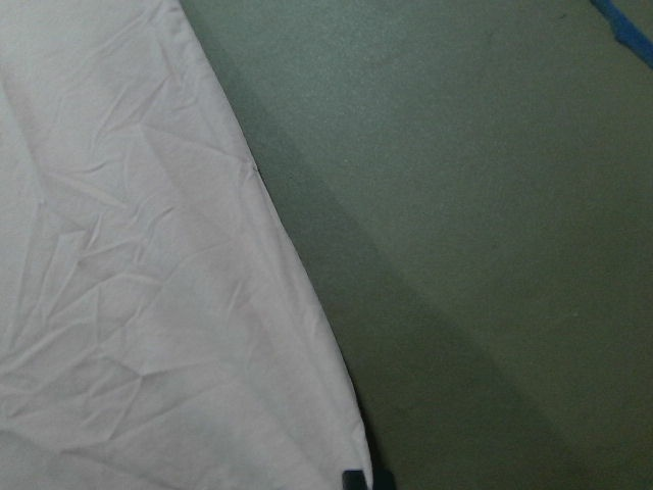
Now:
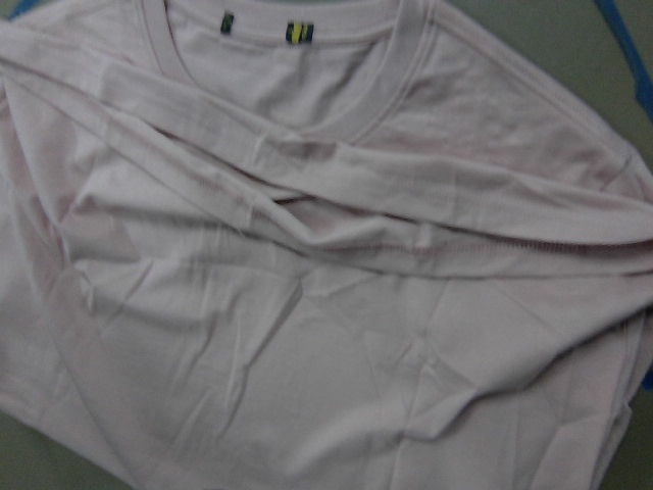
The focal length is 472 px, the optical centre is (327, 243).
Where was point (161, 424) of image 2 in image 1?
out of view
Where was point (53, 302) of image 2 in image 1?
out of view
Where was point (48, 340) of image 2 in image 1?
out of view
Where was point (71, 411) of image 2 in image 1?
out of view
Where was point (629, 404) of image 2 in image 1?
out of view
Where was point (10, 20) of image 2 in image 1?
out of view
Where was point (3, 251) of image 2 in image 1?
out of view
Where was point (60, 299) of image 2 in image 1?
out of view
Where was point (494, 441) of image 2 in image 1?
out of view
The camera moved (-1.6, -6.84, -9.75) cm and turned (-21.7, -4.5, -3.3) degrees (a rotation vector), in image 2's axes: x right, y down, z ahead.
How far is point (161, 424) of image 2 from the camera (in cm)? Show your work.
Same point in image 1: out of view, so can't triangulate
Depth by eye ≈ 35.7 cm
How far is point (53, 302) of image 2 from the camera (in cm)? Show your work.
Same point in image 1: out of view, so can't triangulate
Depth by eye ≈ 37.1 cm
